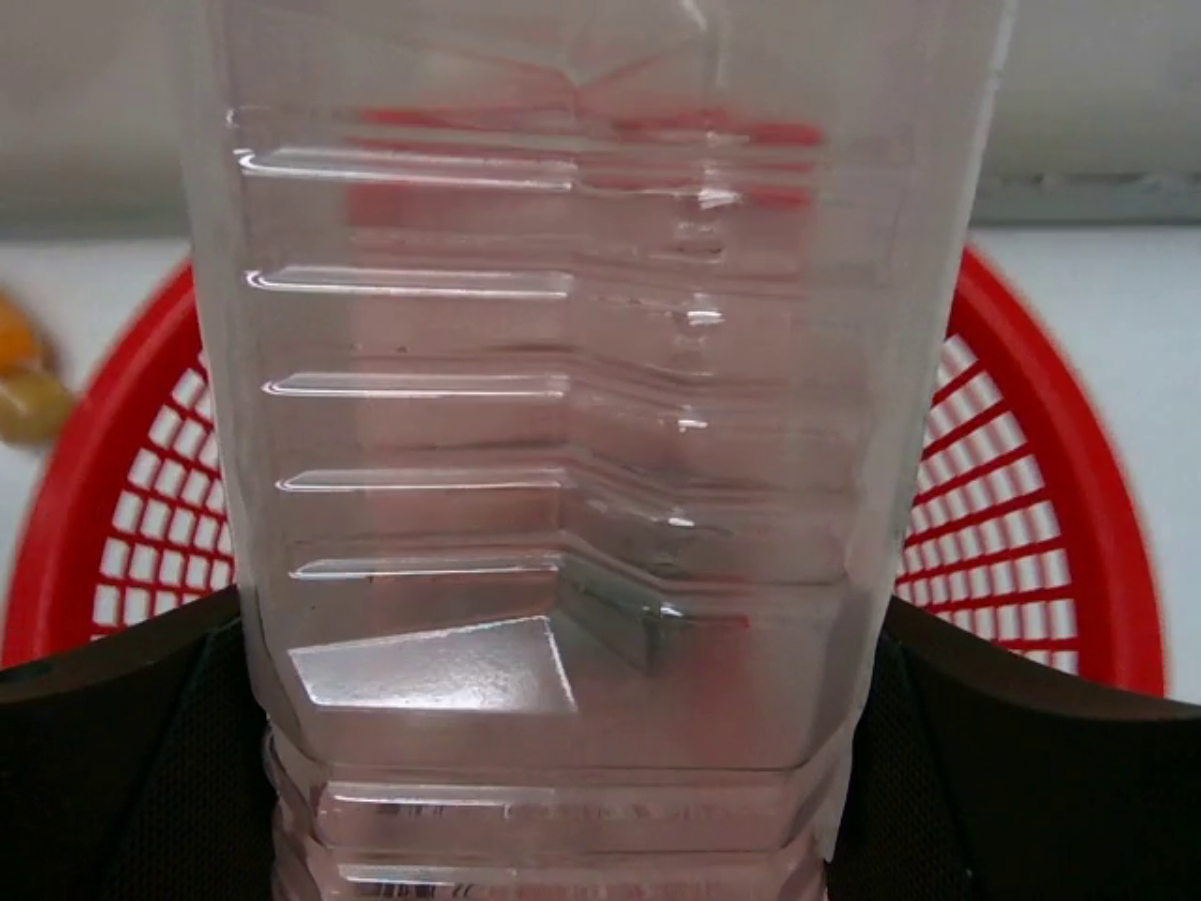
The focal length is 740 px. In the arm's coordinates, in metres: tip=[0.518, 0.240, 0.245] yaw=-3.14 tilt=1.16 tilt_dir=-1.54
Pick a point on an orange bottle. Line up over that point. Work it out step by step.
Orange bottle: at (34, 402)
Spot straight below the gripper: (613, 619)
Gap right in the picture ≈ -0.302 m
Gap up in the picture ≈ 0.105 m
Picture right, in the arm's axes = (cos(yaw), sin(yaw)) = (cos(-3.14), sin(-3.14)) = (-1.000, -0.002)
Picture up, in the arm's axes = (-sin(yaw), cos(yaw)) = (0.002, -1.000)
Move = gap right · picture right + gap up · picture up = -0.302 · (-1.000, -0.002) + 0.105 · (0.002, -1.000) = (0.302, -0.104) m
Goal = tip + move = (0.518, 0.240) + (0.302, -0.104) = (0.820, 0.136) m
Distance to move = √(0.302² + (-0.104)²) = 0.319 m
Lined up before the move (within 0.02 m)? 0.319 ≥ 0.02, so no
